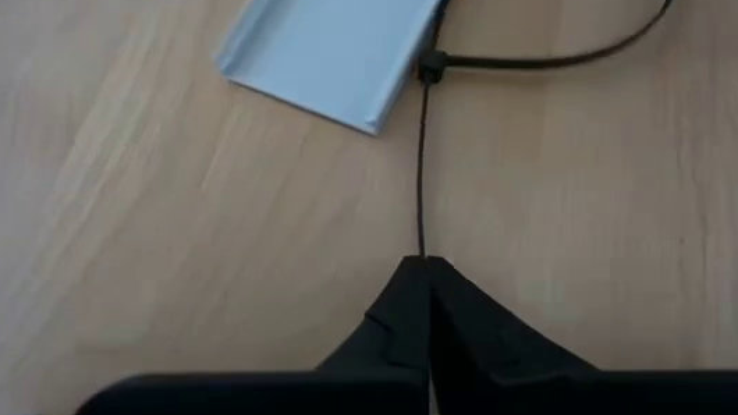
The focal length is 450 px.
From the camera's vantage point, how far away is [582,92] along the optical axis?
0.118 m

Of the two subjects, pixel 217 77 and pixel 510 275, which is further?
pixel 217 77

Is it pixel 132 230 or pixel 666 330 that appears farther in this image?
pixel 132 230

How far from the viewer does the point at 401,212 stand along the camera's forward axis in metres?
0.115

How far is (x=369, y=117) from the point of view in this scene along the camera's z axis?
0.118 meters

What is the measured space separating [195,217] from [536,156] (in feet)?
0.297

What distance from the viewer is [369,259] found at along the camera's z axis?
0.112m

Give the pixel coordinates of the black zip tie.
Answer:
(422,155)

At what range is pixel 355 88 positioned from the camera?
0.124m

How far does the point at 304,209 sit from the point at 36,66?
0.097m

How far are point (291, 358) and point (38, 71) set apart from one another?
0.116 meters

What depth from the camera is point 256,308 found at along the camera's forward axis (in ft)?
0.368

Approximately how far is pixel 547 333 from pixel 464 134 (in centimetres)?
5.4

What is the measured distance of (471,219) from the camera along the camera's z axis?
112mm

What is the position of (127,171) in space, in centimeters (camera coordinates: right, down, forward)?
(-6.6, -1.0, 12.6)

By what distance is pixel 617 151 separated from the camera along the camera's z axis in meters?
0.113

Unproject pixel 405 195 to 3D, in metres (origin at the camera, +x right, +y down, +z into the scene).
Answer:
(0.010, -0.003, 0.116)
